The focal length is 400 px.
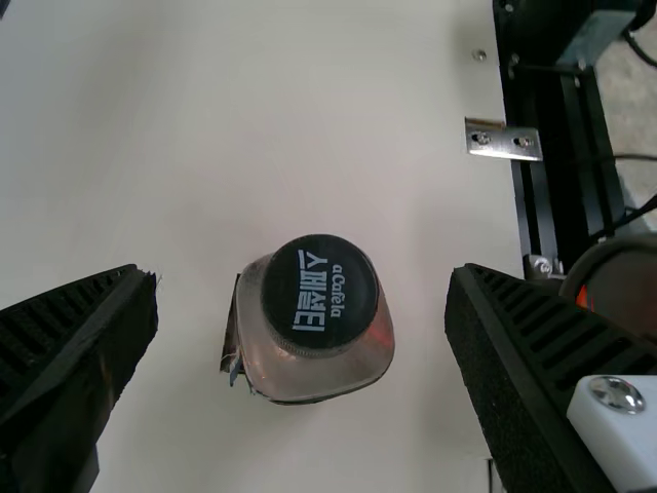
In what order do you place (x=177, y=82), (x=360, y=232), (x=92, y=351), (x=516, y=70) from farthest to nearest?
(x=516, y=70)
(x=177, y=82)
(x=360, y=232)
(x=92, y=351)

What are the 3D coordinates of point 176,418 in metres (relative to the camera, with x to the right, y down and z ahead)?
(-0.100, 0.117, 0.260)

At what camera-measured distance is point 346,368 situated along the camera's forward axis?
150 millimetres

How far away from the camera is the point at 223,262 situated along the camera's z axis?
0.981ft

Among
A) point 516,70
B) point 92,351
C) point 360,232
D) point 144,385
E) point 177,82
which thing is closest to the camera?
point 92,351

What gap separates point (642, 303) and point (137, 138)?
358 millimetres

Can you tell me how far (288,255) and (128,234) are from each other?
0.217 meters

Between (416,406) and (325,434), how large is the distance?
65 millimetres

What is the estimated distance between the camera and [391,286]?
305 millimetres

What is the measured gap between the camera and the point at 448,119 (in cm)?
36.5

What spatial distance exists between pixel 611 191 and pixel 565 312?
34.0 cm

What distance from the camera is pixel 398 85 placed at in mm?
372

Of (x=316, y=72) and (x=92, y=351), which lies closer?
(x=92, y=351)

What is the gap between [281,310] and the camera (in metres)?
0.124

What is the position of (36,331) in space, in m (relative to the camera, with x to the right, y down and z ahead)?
(-0.061, 0.019, 0.083)

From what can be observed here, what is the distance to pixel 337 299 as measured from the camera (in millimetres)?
126

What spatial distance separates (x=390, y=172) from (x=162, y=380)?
23.5 centimetres

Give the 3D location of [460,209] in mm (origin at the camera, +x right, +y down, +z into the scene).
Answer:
(110, -26, 334)

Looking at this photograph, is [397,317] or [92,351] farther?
[397,317]

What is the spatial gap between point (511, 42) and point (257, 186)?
306mm

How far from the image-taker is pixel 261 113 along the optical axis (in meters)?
0.347

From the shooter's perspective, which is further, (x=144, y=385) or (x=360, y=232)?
(x=360, y=232)

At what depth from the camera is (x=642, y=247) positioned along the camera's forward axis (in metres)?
0.198
